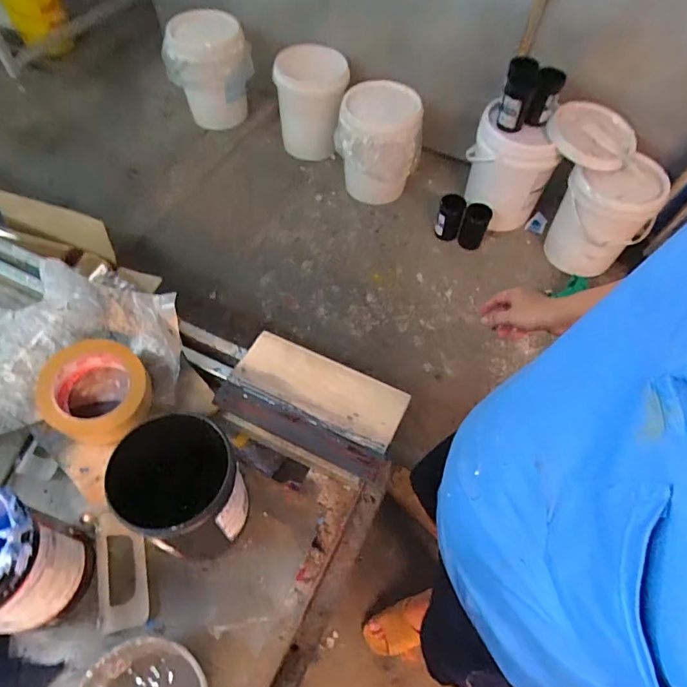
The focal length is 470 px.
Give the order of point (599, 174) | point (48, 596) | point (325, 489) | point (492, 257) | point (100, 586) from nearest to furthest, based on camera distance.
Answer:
1. point (48, 596)
2. point (100, 586)
3. point (325, 489)
4. point (599, 174)
5. point (492, 257)

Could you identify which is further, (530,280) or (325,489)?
(530,280)

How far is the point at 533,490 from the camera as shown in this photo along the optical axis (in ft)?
1.088

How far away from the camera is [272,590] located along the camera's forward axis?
503 millimetres

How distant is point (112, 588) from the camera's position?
1.628 feet

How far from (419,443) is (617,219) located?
97.5 cm

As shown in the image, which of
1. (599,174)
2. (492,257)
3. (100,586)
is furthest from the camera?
(492,257)

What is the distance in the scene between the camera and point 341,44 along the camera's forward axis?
1716 millimetres

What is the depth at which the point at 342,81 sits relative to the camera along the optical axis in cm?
180.4

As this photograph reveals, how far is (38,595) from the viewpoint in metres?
0.418

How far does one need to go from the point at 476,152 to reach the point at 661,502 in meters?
1.705

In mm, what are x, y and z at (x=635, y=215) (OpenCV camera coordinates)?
(944, -413, 1526)

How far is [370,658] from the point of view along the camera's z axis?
1174 mm

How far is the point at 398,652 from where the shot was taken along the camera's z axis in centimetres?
113.9

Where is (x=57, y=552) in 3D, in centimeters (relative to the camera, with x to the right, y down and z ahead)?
(-26.7, 19.6, 44.2)

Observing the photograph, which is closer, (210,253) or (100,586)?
(100,586)

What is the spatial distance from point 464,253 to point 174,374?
1438mm

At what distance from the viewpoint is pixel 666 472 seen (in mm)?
230

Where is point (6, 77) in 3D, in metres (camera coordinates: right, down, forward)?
(-1.422, -1.120, 1.990)

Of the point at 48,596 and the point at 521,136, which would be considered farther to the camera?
the point at 521,136

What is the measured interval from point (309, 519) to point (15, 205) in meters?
1.365

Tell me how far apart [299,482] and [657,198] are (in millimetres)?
1488

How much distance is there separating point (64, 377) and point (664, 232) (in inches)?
70.15
